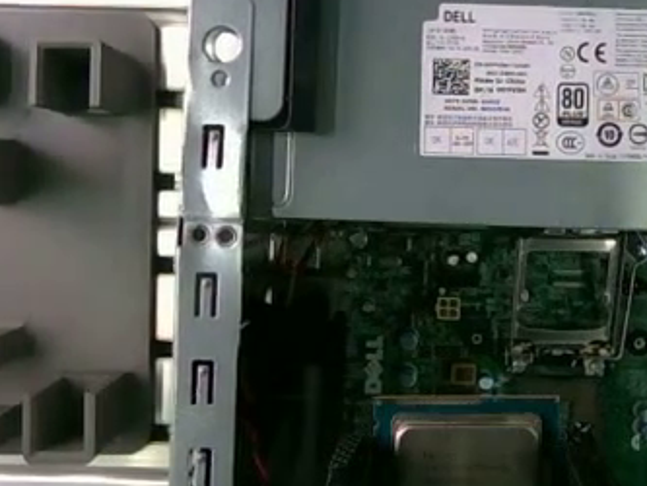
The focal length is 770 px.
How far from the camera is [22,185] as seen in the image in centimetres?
38.2

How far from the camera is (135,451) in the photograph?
1.271ft

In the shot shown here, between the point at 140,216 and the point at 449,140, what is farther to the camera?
the point at 140,216

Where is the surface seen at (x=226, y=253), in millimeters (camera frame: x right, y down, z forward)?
(-24, 2, 202)

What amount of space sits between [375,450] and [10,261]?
0.281 metres

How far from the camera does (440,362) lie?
353 millimetres

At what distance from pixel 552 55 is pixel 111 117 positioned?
0.237 metres

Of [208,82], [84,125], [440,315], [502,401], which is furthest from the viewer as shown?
[84,125]

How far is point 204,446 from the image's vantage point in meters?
0.205

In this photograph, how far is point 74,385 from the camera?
0.373 m

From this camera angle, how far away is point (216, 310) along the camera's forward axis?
0.667ft

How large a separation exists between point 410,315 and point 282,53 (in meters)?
0.182

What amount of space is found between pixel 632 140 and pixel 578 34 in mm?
33

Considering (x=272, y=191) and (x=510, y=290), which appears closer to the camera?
(x=272, y=191)

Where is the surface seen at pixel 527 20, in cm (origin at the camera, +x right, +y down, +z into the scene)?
(5.6, -6.1, 20.3)

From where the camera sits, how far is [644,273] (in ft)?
1.120

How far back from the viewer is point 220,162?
202mm

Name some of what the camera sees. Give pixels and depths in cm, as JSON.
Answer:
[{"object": "power supply", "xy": [521, 98], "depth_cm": 20.5}]
